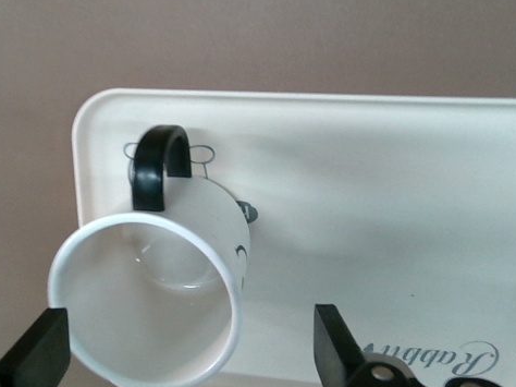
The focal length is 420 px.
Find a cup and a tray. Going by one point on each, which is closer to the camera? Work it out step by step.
Cup: pixel (147, 277), depth ≈ 28.0 cm
Tray: pixel (410, 212), depth ≈ 25.2 cm
Depths: 25.2 < 28.0
Closer: tray
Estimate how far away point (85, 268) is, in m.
0.22
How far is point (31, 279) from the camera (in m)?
0.31
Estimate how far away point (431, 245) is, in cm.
25.5
